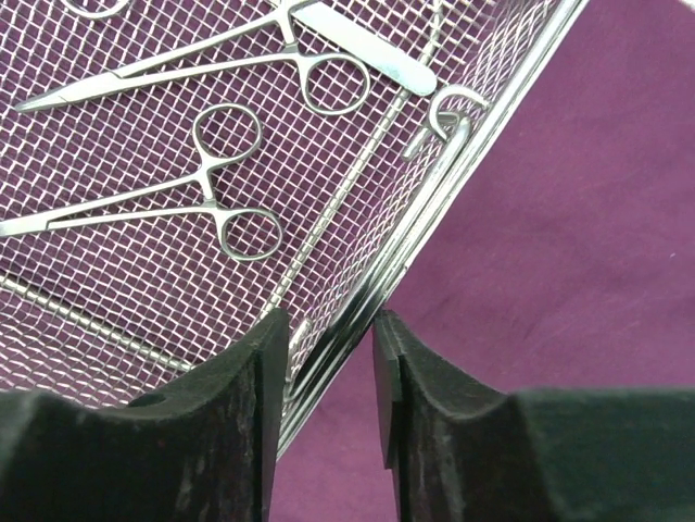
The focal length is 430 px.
From this vantage point, how far off is pixel (9, 368)? roughly 0.185 m
Tell me the distance between pixel (655, 176) and pixel (258, 48). roughly 0.192 m
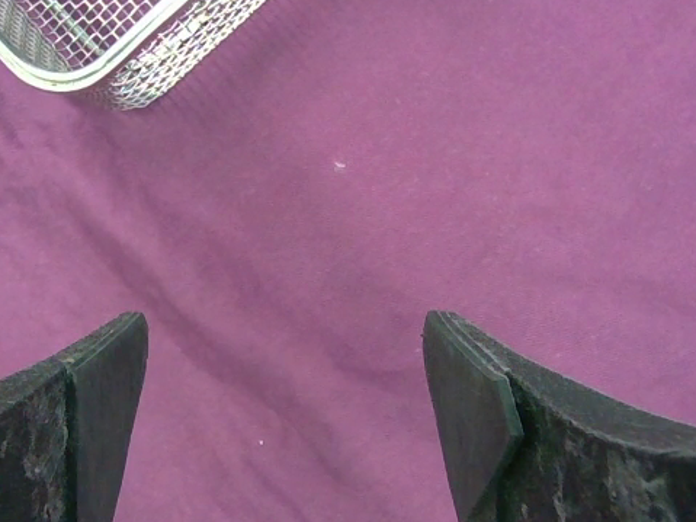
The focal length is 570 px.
From this vantage point, how far off is pixel (467, 274)? roughly 0.257 m
Tell me the distance between pixel (504, 285) and pixel (458, 175). roughly 0.053 m
